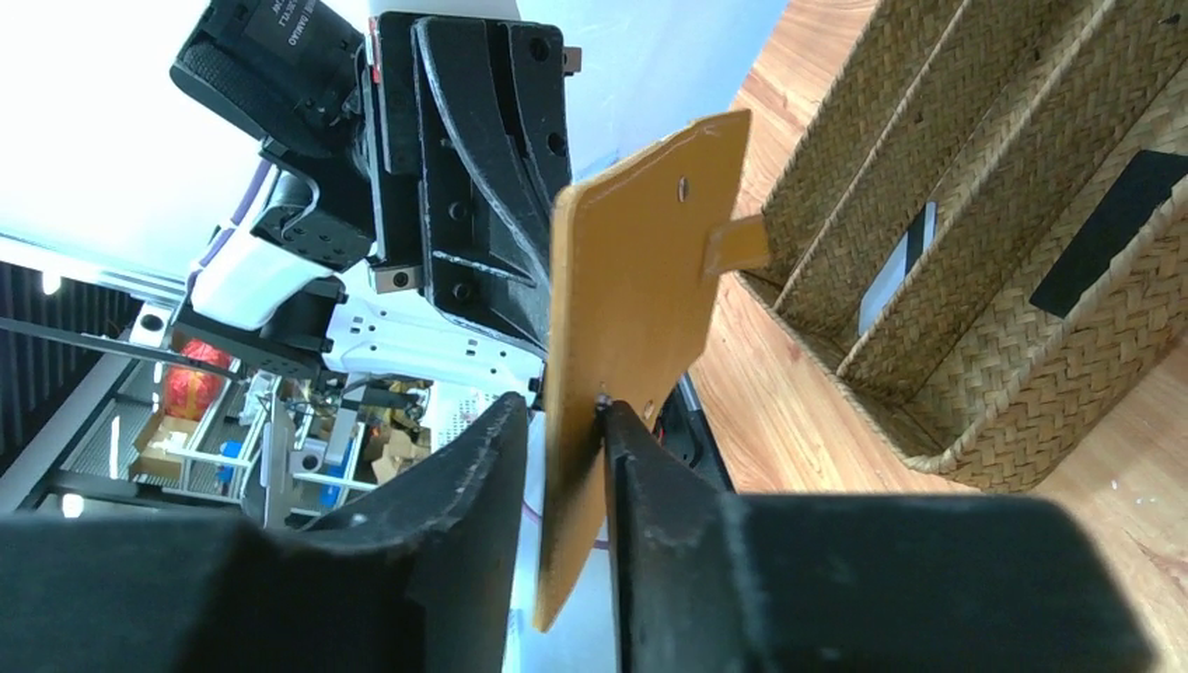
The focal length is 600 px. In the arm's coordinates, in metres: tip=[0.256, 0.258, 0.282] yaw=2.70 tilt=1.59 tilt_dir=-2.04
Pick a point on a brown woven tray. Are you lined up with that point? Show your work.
Brown woven tray: at (1045, 91)
Going straight down, the gripper lands at: (1152, 584)
Error right in the image ≈ 0.094 m (measured in the arm's xy plane; from this camera angle, the point appears left of the landing spot)
Error up in the image ≈ 0.184 m
Image right, in the arm's axes = (cos(yaw), sin(yaw)) = (cos(2.70), sin(2.70)) = (-0.904, 0.427)
Image up, in the arm's axes = (-sin(yaw), cos(yaw)) = (-0.427, -0.904)
Move = error right × image right + error up × image up = 0.094 × (-0.904, 0.427) + 0.184 × (-0.427, -0.904) = (-0.164, -0.126) m
Target = tip + move = (0.256, 0.258) + (-0.164, -0.126) = (0.092, 0.132) m
Length of the move = √((-0.164)² + (-0.126)²) = 0.207 m
Lined up (within 0.02 m)? 0.207 ≥ 0.02, so no
